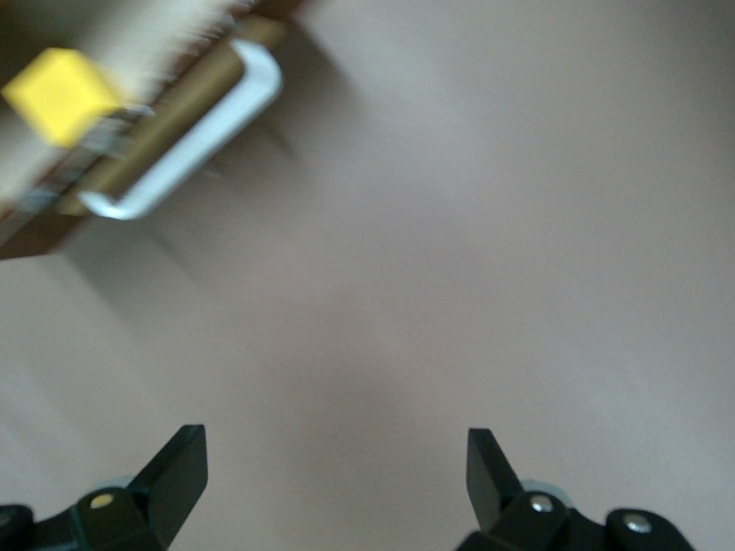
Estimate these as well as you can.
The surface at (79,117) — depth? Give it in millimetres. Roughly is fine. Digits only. 301
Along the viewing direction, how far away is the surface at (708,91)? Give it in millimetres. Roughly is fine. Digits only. 442
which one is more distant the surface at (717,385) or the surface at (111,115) surface at (717,385)
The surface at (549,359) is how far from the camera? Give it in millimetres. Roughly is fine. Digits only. 480
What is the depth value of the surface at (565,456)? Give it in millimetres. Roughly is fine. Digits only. 492
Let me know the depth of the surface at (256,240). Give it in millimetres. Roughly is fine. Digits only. 479
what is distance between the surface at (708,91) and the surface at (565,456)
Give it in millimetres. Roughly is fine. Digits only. 408
